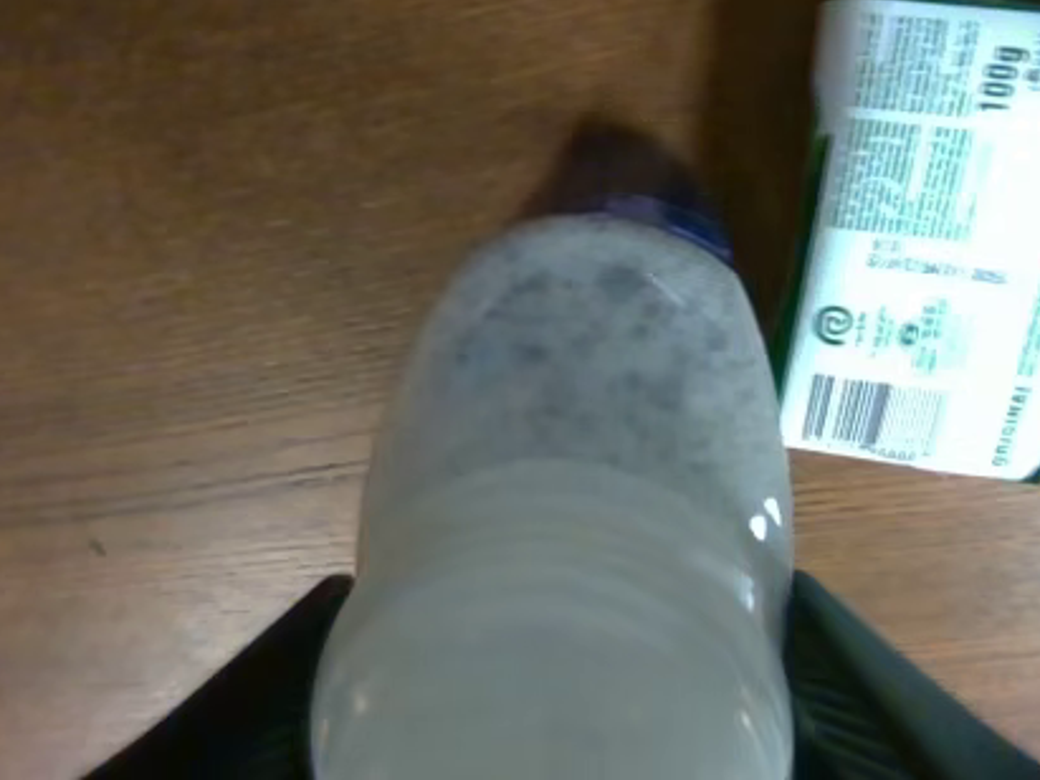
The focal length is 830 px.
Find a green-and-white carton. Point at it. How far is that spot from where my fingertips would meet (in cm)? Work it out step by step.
Where the fingertips would meet: pixel (567, 617), depth ≈ 9.5 cm
Green-and-white carton: pixel (985, 94), depth ≈ 13.6 cm
Ahead = object depth - fingertip depth = 13.6 - 9.5 = 4.1 cm
Right of the fingertips ≈ 6.9 cm
Down from the fingertips ≈ -7.2 cm
Distance = √(ahead² + right² + down²) = √(4.1² + 6.9² + (-7.2)²) = 10.8 cm
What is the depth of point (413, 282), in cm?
18.6
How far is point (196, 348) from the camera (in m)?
0.20
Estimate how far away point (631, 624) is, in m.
0.07
